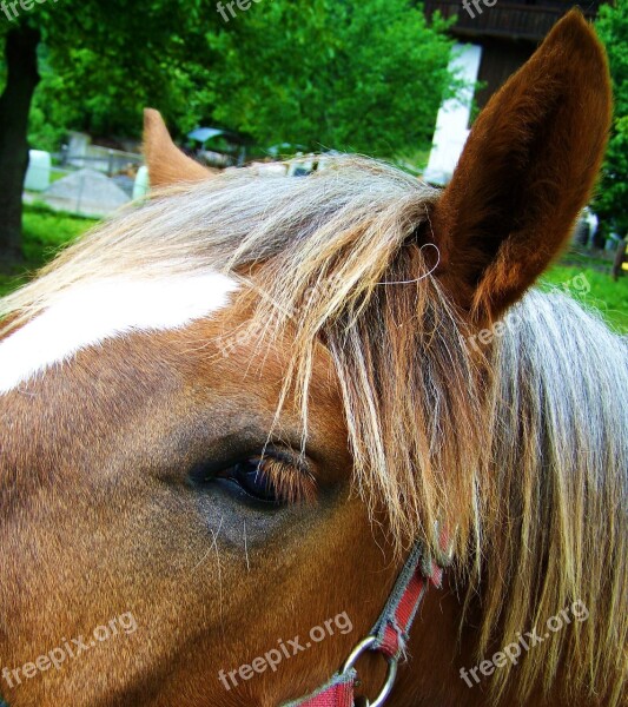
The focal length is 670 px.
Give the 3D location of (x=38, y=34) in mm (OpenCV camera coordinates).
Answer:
(-4516, -5221, 10961)

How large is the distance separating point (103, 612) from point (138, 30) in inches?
387

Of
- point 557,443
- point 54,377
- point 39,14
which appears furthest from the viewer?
point 39,14

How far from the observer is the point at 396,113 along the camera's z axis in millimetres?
15594

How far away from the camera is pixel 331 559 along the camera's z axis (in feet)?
5.06

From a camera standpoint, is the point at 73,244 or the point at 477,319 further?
the point at 73,244

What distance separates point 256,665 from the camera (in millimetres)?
1553

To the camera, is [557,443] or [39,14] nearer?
[557,443]

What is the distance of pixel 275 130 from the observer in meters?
16.2

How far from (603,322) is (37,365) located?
5.37ft

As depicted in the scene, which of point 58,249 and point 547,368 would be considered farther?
point 58,249

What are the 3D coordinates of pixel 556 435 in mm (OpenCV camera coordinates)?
(624, 210, 1720)

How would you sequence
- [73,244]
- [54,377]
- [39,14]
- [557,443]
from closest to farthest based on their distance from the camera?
1. [54,377]
2. [557,443]
3. [73,244]
4. [39,14]

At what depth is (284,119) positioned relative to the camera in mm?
15688

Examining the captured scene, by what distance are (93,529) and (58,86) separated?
16.5 metres

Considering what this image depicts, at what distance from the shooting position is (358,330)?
1633 mm

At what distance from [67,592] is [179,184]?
53.5 inches

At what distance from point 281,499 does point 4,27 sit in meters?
9.41

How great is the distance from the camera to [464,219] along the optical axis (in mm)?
1488

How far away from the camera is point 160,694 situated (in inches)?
59.1

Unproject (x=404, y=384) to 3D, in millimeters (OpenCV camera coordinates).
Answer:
(215, 74, 1583)

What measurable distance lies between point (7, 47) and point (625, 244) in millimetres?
10343

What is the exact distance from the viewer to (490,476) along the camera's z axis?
169cm
